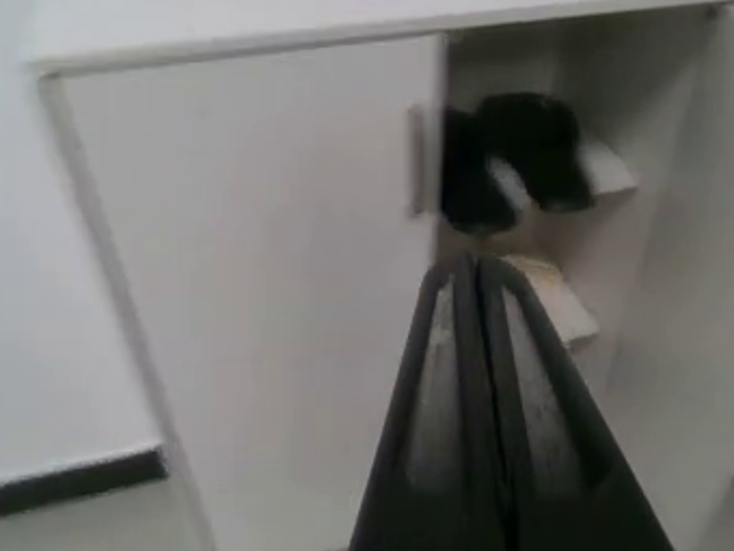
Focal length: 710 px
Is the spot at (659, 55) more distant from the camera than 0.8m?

no

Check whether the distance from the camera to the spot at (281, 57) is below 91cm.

yes

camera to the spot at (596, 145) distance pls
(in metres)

0.724m

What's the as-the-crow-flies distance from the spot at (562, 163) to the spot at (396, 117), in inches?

10.3in

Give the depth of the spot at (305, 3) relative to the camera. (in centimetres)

45.5cm

